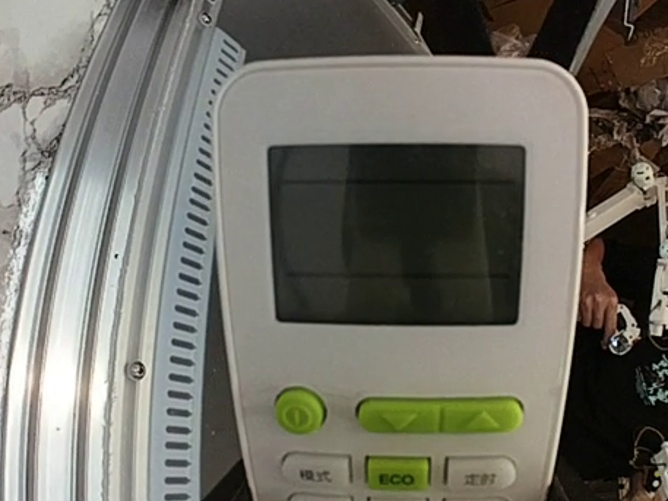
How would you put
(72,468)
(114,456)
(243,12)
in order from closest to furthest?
(72,468)
(114,456)
(243,12)

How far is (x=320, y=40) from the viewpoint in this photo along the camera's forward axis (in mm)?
516

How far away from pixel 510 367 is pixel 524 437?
0.043ft

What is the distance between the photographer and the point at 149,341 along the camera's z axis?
0.282 metres

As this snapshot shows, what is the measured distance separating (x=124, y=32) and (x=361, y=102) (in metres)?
0.312

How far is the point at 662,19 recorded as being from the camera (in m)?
2.134

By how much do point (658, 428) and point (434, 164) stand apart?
0.908 metres

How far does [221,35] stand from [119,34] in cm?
10.5

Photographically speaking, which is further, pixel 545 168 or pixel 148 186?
pixel 148 186

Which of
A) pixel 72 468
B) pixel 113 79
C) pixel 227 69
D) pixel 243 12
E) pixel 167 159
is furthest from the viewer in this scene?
pixel 243 12

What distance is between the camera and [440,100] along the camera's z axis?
0.063 metres

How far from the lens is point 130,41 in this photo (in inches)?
12.03

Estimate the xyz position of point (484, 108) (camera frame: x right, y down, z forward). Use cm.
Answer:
(2.0, -1.9, 6.2)

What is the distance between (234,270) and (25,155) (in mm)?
232

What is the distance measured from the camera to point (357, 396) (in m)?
0.074

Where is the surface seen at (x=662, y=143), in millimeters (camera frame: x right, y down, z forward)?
(2268, -730, 2832)

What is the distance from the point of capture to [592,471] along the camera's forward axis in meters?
0.772

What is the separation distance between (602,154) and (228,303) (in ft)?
11.786

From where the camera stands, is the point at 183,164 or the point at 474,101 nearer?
the point at 474,101

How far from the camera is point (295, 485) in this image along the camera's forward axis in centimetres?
7.9

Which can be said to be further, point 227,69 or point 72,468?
point 227,69

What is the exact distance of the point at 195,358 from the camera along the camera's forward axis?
0.307 m

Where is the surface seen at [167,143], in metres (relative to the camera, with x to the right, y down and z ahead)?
(-0.115, -0.071, 0.321)
